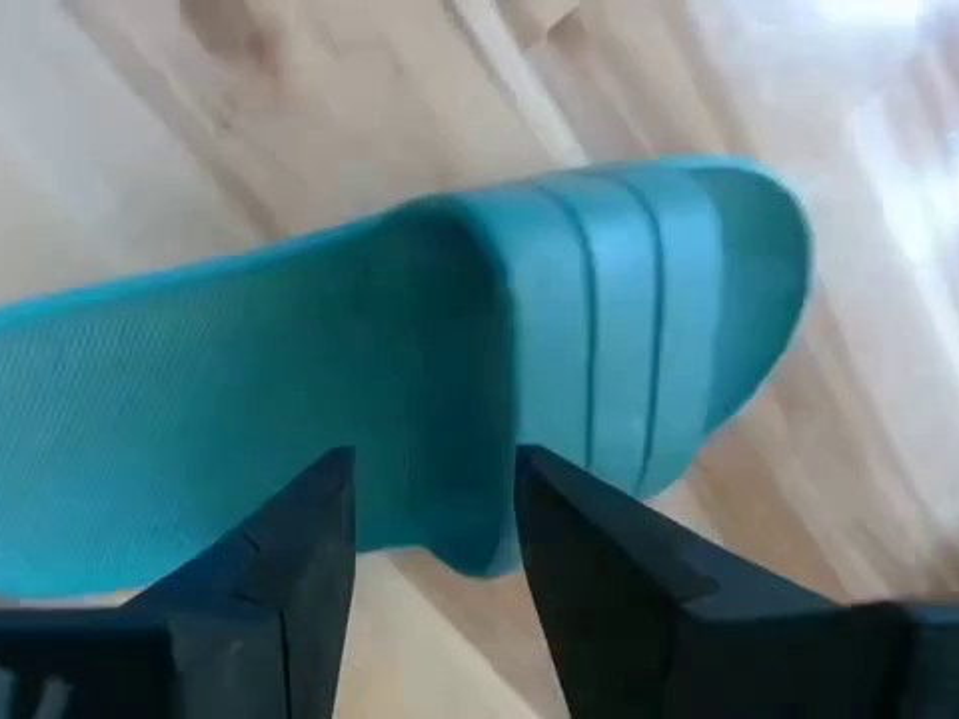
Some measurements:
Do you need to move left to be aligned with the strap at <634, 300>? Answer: No.
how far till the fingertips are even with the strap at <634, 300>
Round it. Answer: 5 cm.
